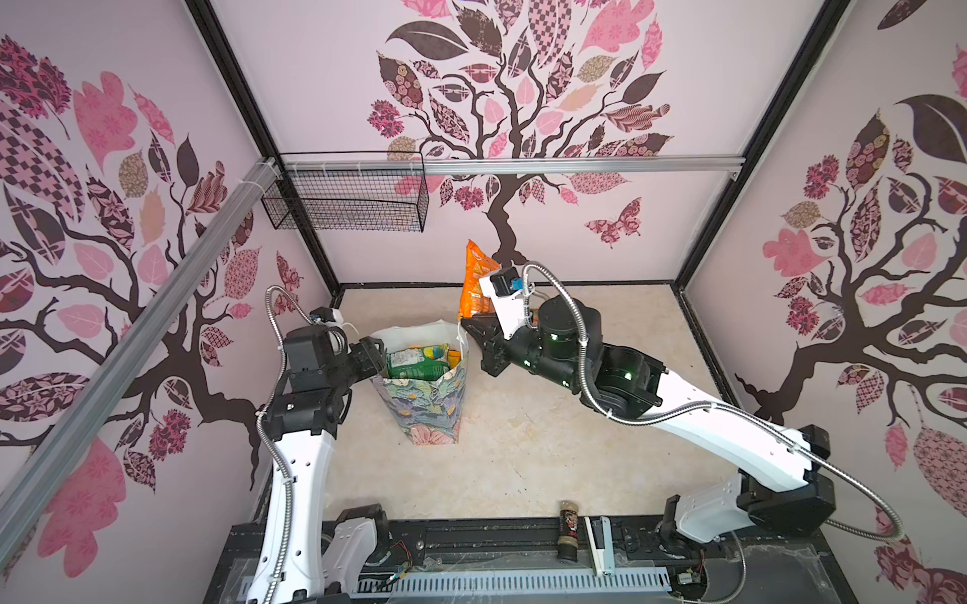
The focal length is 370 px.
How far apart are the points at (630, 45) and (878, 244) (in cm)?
60.0
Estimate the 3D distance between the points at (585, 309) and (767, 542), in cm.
74.8
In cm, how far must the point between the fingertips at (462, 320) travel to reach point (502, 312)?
11.2
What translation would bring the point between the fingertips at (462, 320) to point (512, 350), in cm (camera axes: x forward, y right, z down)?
-7.9, 7.7, 4.0
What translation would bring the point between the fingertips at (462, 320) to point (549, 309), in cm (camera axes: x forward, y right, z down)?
-15.1, 11.5, -1.5
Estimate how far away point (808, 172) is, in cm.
78.3
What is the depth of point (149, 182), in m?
0.595
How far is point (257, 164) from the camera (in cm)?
86.0
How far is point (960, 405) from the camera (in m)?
0.538
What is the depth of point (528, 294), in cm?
46.8
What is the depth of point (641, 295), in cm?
121.5
